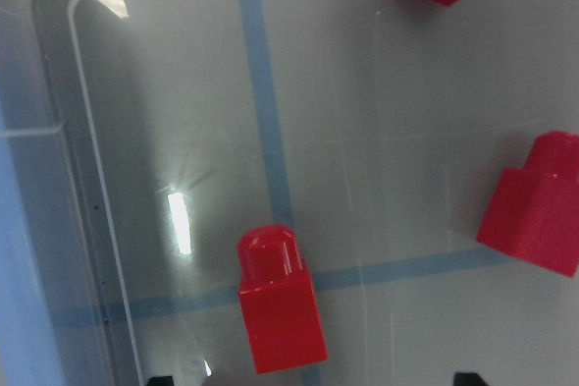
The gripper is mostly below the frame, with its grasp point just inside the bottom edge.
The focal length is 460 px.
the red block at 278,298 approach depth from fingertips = 27 mm
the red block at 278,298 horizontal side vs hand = Left
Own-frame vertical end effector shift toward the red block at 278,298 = Up
